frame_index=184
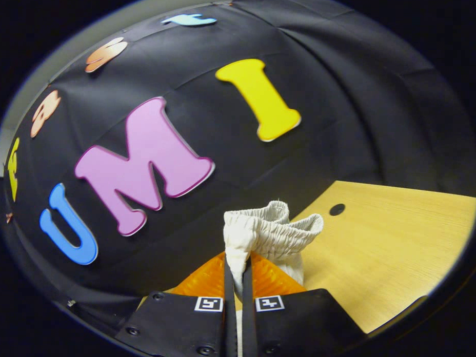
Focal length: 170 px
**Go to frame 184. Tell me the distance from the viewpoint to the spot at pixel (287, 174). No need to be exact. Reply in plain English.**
Somewhere near 53 cm.

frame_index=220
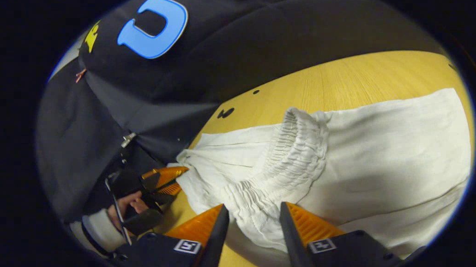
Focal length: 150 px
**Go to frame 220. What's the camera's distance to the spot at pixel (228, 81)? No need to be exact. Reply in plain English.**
Looks like 53 cm.

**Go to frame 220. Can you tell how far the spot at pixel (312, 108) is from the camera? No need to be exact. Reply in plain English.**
It's 25 cm away.

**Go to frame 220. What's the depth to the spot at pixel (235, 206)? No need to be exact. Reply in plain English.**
Looks like 15 cm.

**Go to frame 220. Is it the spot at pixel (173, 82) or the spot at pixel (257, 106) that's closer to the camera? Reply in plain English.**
Going with the spot at pixel (257, 106).

